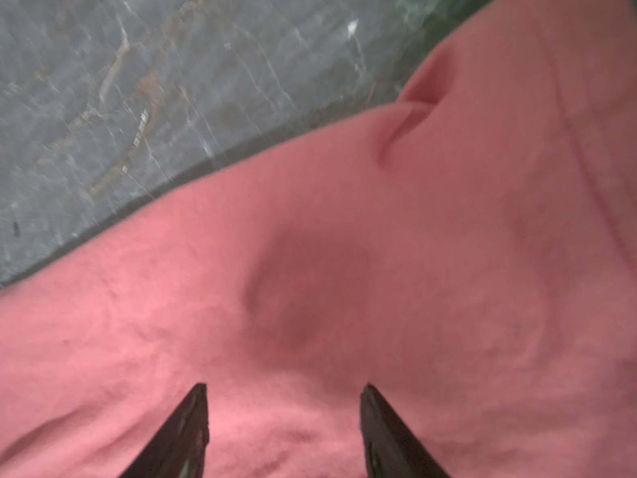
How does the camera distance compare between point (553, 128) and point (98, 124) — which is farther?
point (98, 124)

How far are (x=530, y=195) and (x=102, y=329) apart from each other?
190mm

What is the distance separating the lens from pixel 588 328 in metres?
0.10

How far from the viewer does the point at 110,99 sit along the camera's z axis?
0.460 feet

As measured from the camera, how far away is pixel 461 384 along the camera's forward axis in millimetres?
107

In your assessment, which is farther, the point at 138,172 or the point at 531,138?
the point at 138,172

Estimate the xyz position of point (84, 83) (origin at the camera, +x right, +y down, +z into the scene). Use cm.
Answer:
(-13.7, -8.5, 14.4)

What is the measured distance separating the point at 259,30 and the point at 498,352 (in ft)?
0.52

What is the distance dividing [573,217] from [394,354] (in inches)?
2.84

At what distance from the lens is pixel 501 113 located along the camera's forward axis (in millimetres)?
101

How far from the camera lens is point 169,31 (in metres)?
0.13

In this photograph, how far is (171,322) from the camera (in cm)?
12.1

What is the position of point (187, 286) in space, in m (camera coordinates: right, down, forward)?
(-0.061, 0.021, 0.120)

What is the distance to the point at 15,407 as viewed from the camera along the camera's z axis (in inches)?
5.67

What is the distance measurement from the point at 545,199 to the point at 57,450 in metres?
0.26

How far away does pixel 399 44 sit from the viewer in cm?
11.6

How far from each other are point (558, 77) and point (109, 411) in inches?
9.04

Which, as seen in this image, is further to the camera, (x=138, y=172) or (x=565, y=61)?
(x=138, y=172)

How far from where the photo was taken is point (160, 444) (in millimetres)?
62

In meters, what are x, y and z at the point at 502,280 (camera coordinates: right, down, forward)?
(0.063, 0.014, 0.104)

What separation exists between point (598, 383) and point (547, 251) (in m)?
0.04
